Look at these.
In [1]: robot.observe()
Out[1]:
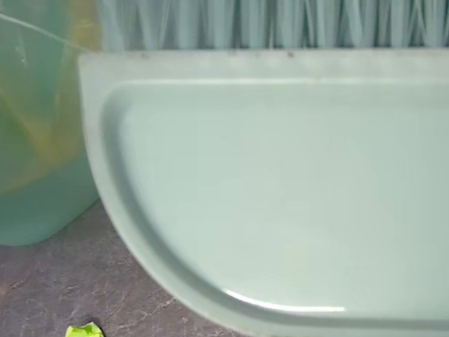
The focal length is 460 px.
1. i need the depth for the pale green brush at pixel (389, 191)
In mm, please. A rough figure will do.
The depth is 82 mm.
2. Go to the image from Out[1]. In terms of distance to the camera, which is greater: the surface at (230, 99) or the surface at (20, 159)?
It's the surface at (20, 159).
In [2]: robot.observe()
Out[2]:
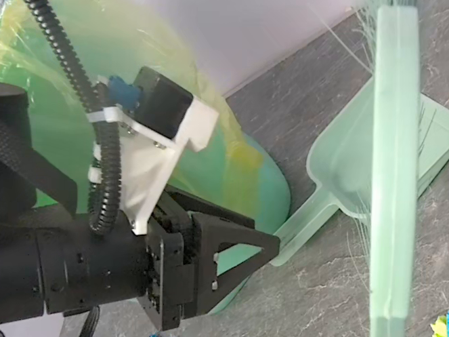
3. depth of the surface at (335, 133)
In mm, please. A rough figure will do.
Depth: 464 mm.
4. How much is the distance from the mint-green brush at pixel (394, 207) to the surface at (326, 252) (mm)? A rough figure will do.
About 344 mm apart.
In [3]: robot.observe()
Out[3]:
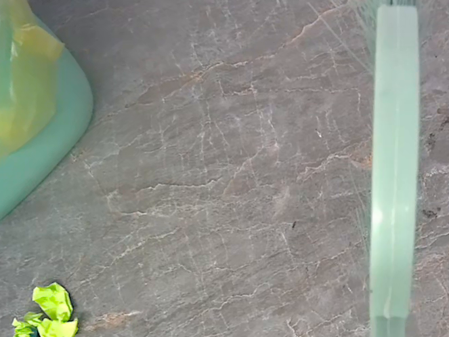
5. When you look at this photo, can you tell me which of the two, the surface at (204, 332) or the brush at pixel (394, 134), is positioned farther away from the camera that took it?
I think the surface at (204, 332).
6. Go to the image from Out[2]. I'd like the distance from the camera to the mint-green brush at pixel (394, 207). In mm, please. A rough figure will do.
It's about 92 mm away.
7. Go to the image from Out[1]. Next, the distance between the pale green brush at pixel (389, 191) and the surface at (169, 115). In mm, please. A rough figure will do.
~46 mm
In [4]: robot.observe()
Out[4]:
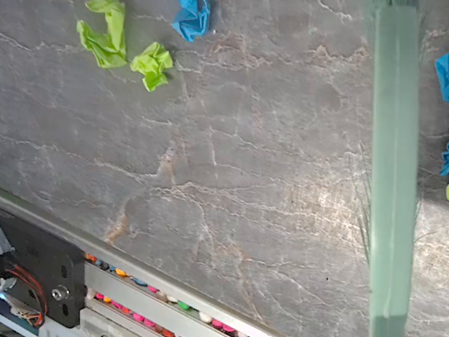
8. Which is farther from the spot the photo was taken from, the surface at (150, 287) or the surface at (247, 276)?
It's the surface at (150, 287).
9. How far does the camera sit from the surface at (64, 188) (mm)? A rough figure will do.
Close to 414 mm.
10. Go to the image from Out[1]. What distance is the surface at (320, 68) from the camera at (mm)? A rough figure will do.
88 mm.
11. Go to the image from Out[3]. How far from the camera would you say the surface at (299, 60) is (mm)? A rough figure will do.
Roughly 421 mm.
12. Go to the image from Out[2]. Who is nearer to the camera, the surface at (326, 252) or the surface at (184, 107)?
It looks like the surface at (184, 107) is nearer.
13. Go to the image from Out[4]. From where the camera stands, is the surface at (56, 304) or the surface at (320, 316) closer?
The surface at (320, 316) is closer to the camera.
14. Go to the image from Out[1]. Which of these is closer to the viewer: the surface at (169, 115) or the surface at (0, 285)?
The surface at (169, 115).
